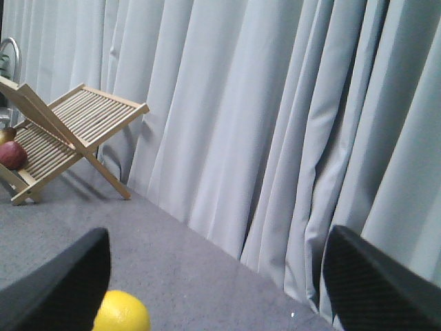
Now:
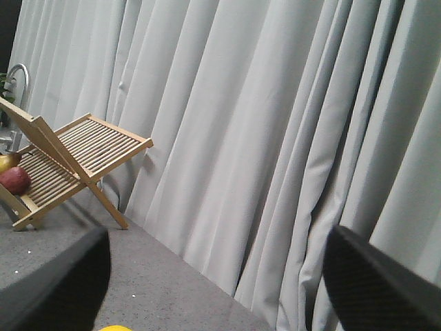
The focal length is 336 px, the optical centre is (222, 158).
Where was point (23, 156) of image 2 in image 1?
[18, 131]
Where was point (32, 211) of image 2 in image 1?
[29, 184]
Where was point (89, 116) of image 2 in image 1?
[83, 87]
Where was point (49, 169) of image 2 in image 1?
[45, 142]
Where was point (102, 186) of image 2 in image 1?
[103, 158]
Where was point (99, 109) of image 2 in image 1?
[93, 79]
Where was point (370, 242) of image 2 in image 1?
[379, 193]
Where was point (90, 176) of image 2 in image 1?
[86, 146]
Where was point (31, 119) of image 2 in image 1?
[16, 87]
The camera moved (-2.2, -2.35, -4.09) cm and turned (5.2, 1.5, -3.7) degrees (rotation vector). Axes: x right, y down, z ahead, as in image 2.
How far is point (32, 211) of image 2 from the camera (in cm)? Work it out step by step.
Match in image 1: (29, 184)
Lens distortion: small
With the camera's turn undone = (29, 184) rotated by (-5.2, -1.5, 3.7) degrees = (13, 202)
Parallax in x = 13 - 32 = -19 px
Pixels from centre = 13 - 222 = -209 px
Depth = (focal length * move right - pixels from centre * move ahead) / parallax = (336 * (-2.2) - (-209) * (-4.09)) / (-19) = (-739.2 - 854.81) / (-19) = -1594.01 / (-19) = 83.9 cm
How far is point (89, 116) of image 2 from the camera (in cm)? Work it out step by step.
Match in image 1: (83, 87)
Lens distortion: small
With the camera's turn undone = (83, 87) rotated by (-5.2, -1.5, 3.7) degrees = (79, 109)
Parallax in x = 79 - 89 = -10 px
Pixels from centre = 79 - 222 = -143 px
Depth = (focal length * move right - pixels from centre * move ahead) / parallax = (336 * (-2.2) - (-143) * (-4.09)) / (-10) = (-739.2 - 584.87) / (-10) = -1324.07 / (-10) = 132.4 cm
